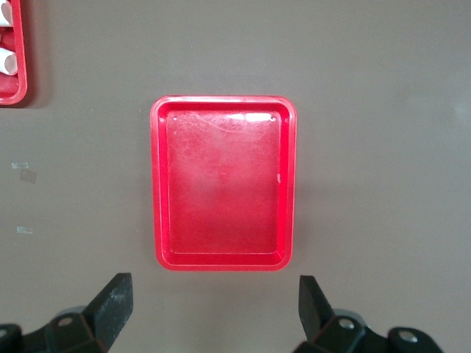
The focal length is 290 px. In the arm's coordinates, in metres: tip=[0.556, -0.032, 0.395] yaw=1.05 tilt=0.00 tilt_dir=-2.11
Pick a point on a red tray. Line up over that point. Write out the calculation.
Red tray: pixel (221, 192)
Spot straight below the gripper: (230, 184)
Gap right in the picture ≈ -0.019 m
Gap up in the picture ≈ -0.015 m
Picture right, in the arm's axes = (cos(yaw), sin(yaw)) = (cos(1.05), sin(1.05)) = (0.498, 0.867)
Picture up, in the arm's axes = (-sin(yaw), cos(yaw)) = (-0.867, 0.498)
Move = gap right · picture right + gap up · picture up = -0.019 · (0.498, 0.867) + (-0.015) · (-0.867, 0.498) = (0.004, -0.024) m
Target = tip + move = (0.556, -0.032) + (0.004, -0.024) = (0.560, -0.056) m
Length of the move = √(0.004² + (-0.024)²) = 0.024 m
Lined up before the move (within 0.02 m)? 0.024 ≥ 0.02, so no
